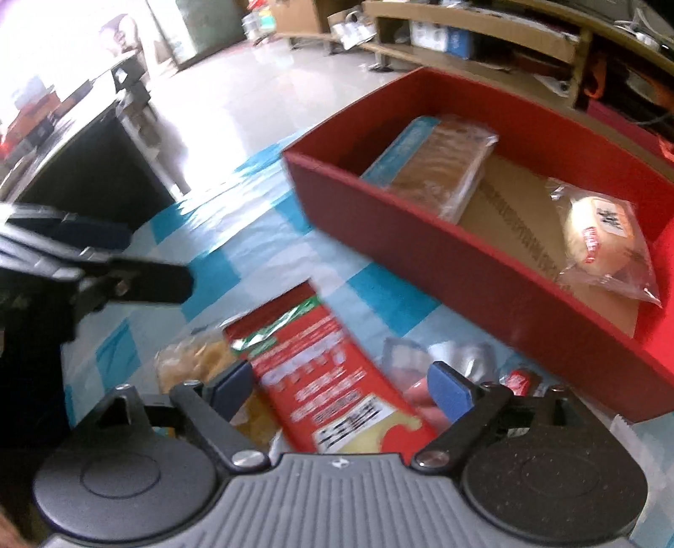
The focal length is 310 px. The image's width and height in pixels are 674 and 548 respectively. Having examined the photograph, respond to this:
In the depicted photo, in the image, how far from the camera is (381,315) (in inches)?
7.57

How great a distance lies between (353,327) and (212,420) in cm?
12.9

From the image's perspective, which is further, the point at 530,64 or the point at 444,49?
the point at 444,49

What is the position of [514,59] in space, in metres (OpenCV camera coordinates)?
(0.525, -0.708, 0.638)

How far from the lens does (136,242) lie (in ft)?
0.94

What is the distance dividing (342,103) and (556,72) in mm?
675

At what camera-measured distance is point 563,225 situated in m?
0.20

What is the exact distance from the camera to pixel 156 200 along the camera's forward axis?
311 millimetres

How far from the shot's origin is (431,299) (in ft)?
0.62

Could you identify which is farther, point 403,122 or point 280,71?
point 280,71

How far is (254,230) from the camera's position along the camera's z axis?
0.25m

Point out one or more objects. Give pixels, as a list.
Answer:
- red snack packet [332, 371]

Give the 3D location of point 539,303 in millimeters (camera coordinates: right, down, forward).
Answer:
(86, 4, 117)

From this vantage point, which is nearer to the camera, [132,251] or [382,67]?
[132,251]

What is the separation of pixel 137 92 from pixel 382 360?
1.65 meters

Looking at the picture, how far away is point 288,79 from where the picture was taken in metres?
1.08

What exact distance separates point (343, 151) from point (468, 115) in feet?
0.43

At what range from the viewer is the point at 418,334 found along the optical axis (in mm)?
181
